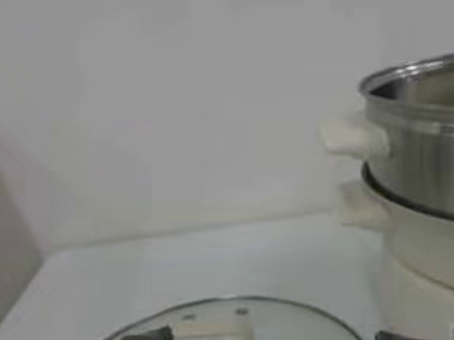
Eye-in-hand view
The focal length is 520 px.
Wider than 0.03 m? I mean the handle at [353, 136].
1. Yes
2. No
1
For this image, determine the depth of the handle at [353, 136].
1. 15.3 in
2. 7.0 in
1
